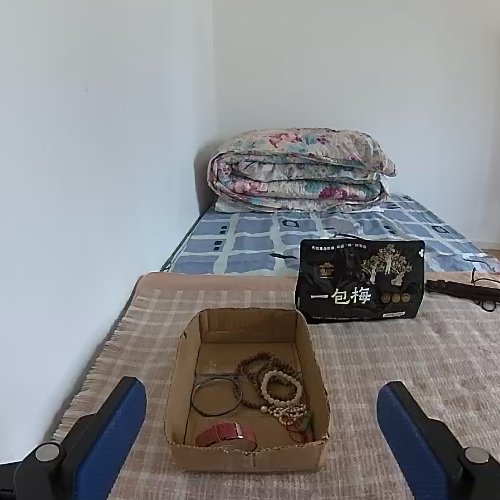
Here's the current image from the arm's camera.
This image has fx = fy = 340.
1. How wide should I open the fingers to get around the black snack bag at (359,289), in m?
0.149 metres
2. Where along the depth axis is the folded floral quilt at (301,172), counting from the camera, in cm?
126.6 centimetres
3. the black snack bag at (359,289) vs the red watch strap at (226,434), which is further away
the black snack bag
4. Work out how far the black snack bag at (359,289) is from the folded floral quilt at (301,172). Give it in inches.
32.2 inches
